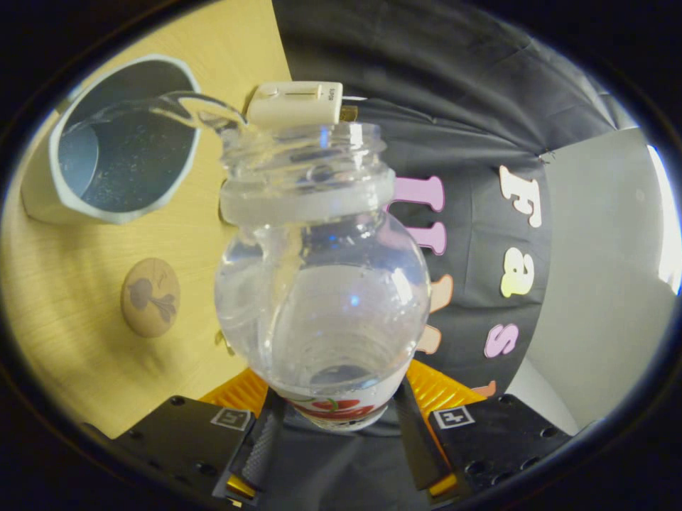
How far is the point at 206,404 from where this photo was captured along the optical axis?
6.3cm

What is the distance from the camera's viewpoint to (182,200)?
216 mm

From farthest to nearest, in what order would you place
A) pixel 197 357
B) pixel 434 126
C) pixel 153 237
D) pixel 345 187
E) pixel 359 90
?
1. pixel 434 126
2. pixel 359 90
3. pixel 197 357
4. pixel 153 237
5. pixel 345 187

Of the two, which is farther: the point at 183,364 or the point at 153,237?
the point at 183,364

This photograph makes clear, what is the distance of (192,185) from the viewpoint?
0.757 ft

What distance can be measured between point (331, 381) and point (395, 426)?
1.17m

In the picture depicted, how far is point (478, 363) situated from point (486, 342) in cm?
13.5

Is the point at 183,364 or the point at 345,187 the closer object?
the point at 345,187

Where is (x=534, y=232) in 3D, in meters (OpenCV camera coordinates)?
(1.035, -0.157, 0.924)

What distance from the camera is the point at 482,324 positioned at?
0.88 metres

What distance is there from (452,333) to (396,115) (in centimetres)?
111.5

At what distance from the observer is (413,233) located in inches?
33.13

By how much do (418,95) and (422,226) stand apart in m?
0.66

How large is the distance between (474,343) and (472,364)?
0.14 metres

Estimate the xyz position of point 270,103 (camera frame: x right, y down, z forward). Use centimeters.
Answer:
(-11.4, -28.0, 28.3)

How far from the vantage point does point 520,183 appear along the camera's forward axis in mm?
917

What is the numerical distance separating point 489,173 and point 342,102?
0.77 metres

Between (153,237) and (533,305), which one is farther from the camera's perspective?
(533,305)

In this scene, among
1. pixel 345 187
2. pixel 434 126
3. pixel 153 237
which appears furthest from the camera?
pixel 434 126

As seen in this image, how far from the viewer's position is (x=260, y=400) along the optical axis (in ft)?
0.27

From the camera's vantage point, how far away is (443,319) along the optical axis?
2.801ft

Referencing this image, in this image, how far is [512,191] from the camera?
908mm

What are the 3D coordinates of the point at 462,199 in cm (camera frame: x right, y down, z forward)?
(51.5, -28.1, 87.0)
